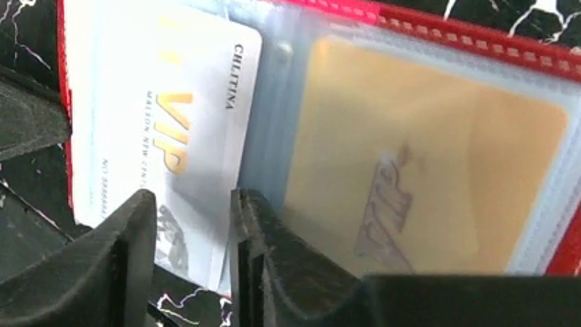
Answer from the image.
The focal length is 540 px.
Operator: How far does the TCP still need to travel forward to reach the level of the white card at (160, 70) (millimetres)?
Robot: I'd say 28 millimetres.
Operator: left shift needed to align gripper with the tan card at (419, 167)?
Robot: Nope
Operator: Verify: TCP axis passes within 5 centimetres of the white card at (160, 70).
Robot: Yep
